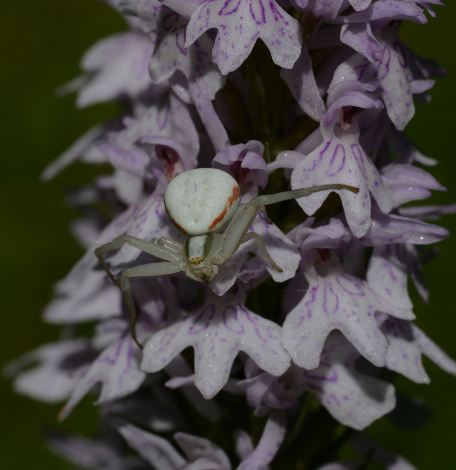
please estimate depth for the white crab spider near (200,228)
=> 8.0 cm
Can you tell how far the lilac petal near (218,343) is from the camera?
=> 8.1 cm
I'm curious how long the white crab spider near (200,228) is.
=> 2.1 cm
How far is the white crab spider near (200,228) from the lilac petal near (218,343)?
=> 1.0 cm
